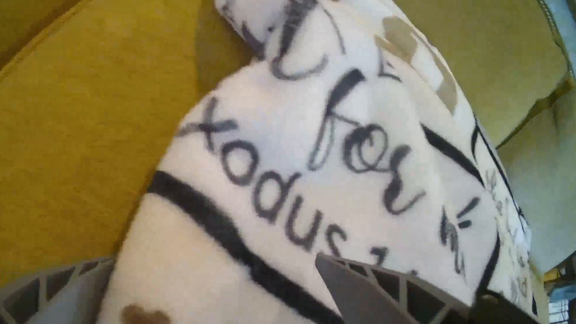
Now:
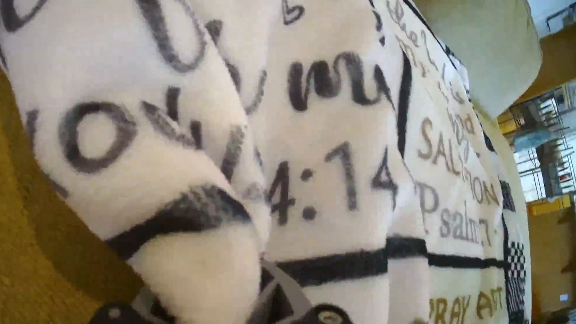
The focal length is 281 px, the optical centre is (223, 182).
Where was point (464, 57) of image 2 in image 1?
[532, 216]
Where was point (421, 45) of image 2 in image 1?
[504, 212]
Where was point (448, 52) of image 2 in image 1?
[520, 214]
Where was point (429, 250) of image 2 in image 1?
out of view
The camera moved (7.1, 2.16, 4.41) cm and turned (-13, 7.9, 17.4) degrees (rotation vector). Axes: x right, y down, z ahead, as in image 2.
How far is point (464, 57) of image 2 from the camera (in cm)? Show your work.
Same point in image 1: (532, 216)
Lens distortion: too large to triangulate
Depth ≈ 49.9 cm
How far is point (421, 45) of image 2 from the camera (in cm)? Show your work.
Same point in image 1: (504, 212)
Lens distortion: too large to triangulate
Depth ≈ 28.3 cm
